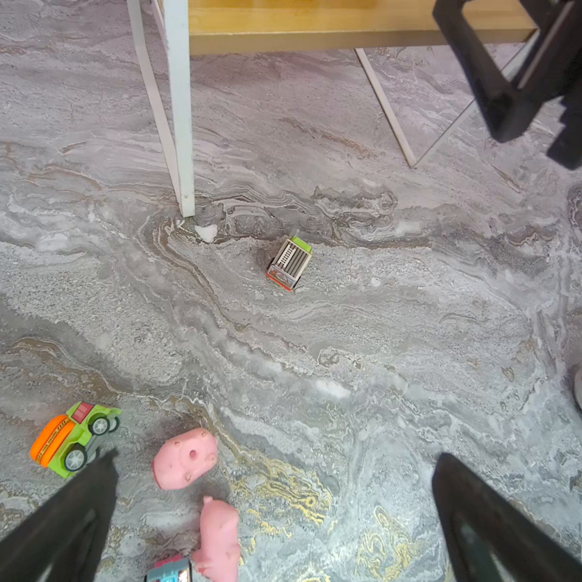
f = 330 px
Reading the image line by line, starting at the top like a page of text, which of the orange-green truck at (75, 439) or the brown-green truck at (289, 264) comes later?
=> the orange-green truck
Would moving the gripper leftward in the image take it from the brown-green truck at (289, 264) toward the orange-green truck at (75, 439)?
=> yes
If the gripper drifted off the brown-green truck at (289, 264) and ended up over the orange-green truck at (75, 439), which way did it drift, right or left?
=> left
